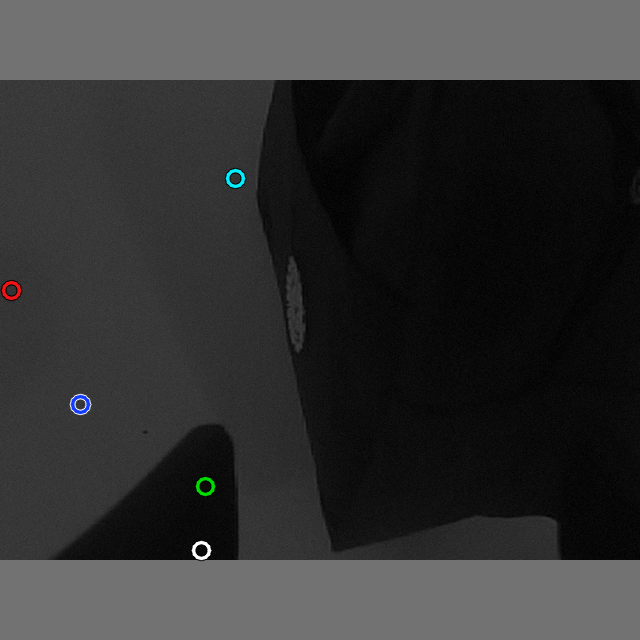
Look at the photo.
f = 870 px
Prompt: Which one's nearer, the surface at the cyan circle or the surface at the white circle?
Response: surface at the white circle

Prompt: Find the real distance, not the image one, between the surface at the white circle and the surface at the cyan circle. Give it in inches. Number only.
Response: 14.4

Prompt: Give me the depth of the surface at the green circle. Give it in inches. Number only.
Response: 4.1

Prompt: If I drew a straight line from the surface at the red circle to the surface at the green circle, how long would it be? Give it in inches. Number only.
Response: 13.0

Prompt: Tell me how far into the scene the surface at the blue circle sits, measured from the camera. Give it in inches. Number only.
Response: 15.2

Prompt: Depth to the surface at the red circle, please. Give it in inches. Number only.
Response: 16.0

